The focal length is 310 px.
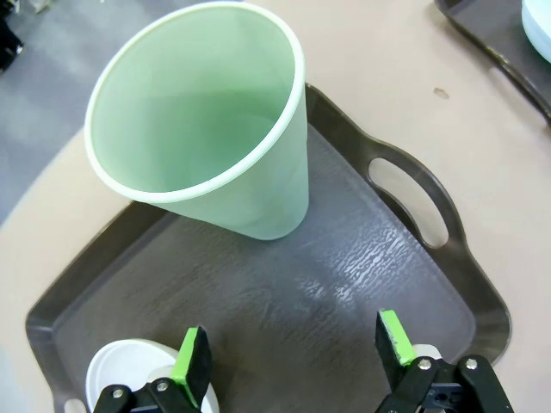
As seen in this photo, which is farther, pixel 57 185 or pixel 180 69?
pixel 57 185

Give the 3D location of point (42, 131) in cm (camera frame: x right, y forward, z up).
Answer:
(-119.8, 129.6, 43.2)

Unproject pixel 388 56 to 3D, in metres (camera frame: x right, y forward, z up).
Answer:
(0.118, 0.271, 0.157)

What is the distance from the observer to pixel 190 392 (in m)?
0.091

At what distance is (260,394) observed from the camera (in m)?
0.217

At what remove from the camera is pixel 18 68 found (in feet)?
4.690

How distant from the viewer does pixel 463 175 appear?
24.3 cm

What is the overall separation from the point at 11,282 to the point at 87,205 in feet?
0.459

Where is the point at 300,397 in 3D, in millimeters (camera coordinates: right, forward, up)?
(23, 215, -145)

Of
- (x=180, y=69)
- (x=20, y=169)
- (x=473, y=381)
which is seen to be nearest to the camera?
(x=473, y=381)

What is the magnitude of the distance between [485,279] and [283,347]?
0.573 feet

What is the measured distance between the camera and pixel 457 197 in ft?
0.788

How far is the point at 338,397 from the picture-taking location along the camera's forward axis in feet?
0.698

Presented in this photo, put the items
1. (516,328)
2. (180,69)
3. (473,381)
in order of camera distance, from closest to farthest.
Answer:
(473,381) < (180,69) < (516,328)

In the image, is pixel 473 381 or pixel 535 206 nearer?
pixel 473 381

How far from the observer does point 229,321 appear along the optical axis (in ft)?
0.757

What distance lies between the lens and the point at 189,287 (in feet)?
0.781

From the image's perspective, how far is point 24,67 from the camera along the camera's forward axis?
4.664 ft

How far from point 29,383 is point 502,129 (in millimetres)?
569

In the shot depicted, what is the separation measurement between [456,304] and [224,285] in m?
0.192

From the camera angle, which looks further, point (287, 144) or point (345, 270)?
point (345, 270)

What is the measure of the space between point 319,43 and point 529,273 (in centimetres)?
30.6

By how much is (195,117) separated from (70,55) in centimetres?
183.8
